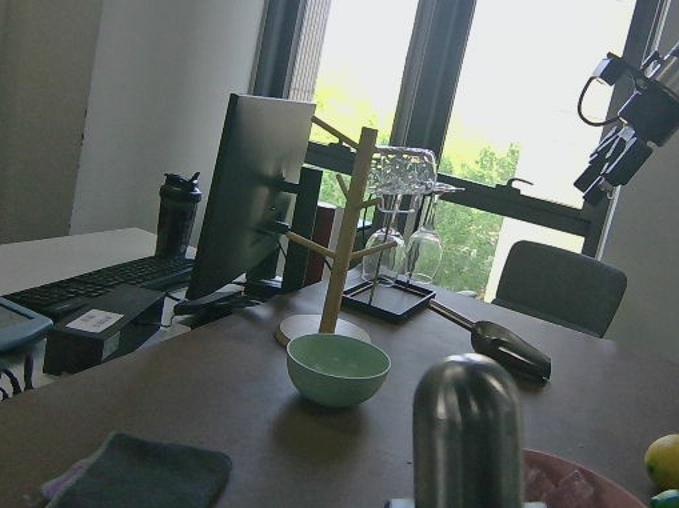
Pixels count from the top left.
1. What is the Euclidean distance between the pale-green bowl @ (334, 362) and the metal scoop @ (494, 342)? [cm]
about 29.9 cm
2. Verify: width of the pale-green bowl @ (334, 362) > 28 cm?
no
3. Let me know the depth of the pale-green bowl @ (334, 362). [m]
about 0.838 m
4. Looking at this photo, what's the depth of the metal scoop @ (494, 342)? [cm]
about 102.0 cm
